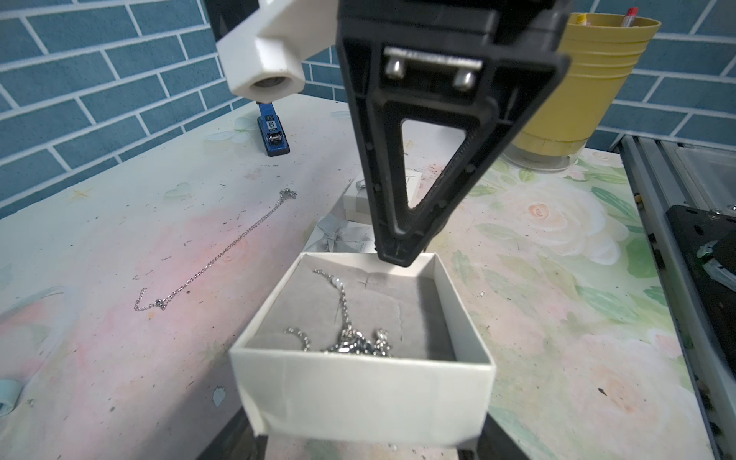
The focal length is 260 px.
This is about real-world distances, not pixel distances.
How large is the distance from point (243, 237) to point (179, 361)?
0.13 meters

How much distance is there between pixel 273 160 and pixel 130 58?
0.888 ft

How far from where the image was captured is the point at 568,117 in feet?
1.05

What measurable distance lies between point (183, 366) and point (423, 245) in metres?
0.21

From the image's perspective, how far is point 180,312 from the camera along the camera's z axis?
232 mm

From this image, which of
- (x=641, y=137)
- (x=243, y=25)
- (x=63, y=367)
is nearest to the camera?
(x=243, y=25)

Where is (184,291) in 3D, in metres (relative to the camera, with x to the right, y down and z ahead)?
(-0.168, 0.040, 0.247)

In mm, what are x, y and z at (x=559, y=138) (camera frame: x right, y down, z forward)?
(262, -133, 338)

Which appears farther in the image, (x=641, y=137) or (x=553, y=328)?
(x=641, y=137)

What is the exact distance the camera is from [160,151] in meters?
0.43

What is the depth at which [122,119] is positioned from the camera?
0.42 m

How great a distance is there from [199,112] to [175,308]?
449 mm

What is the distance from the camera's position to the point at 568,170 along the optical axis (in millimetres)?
382

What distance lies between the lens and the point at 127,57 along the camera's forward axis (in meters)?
0.40

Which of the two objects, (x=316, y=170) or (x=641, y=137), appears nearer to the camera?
(x=316, y=170)

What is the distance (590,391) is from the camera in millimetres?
186

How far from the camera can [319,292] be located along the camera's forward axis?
0.360ft
